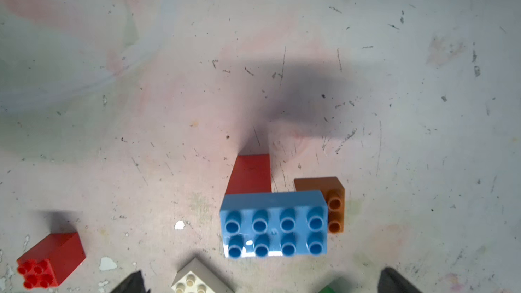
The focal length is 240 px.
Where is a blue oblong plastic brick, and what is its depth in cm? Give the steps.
Position in the image: (301, 207)
Edges: (221, 226), (327, 222)
Apparent size = sqrt((327 - 221)^2 + (226 - 222)^2) = 106 px
Real size ≈ 6.1 cm
Depth = focal length * real size / apparent size = 240 * 6.1 / 106 = 13.8 cm
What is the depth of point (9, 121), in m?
0.236
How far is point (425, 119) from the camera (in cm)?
22.2
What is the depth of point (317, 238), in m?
0.142
